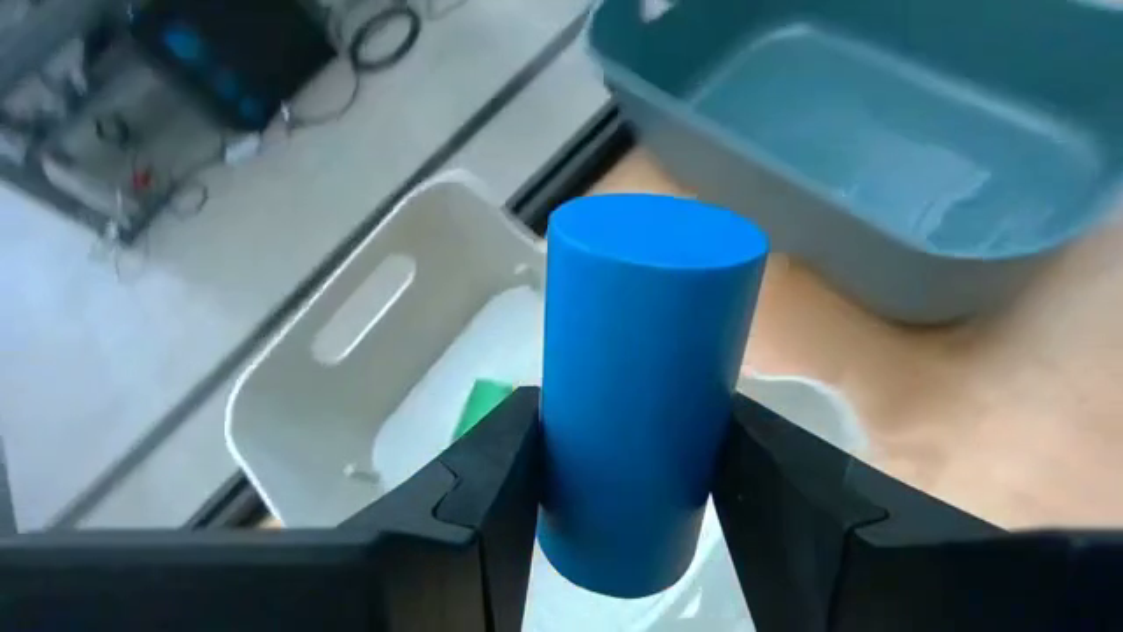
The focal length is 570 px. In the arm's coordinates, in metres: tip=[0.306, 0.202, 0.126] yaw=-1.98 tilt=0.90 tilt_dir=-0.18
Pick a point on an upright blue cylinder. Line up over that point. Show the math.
Upright blue cylinder: at (648, 395)
Where the gripper would land: (618, 421)
Error right in the image: about 0.010 m
Error up in the image: about -0.008 m (as if seen from straight overhead; perspective puts the point's pixel above the landing spot)
Image right, in the arm's axes = (cos(yaw), sin(yaw)) = (cos(-1.98), sin(-1.98)) = (-0.398, -0.917)
Image up, in the arm's axes = (-sin(yaw), cos(yaw)) = (0.917, -0.398)
Move = error right * image right + error up * image up = 0.010 * (-0.398, -0.917) + (-0.008) * (0.917, -0.398) = (-0.011, -0.006) m
Goal = tip + move = (0.306, 0.202) + (-0.011, -0.006) = (0.295, 0.196) m
Distance to move = sqrt((-0.011)^2 + (-0.006)^2) = 0.013 m
Lined up before the move (within 0.02 m)? 0.013 < 0.02, so yes
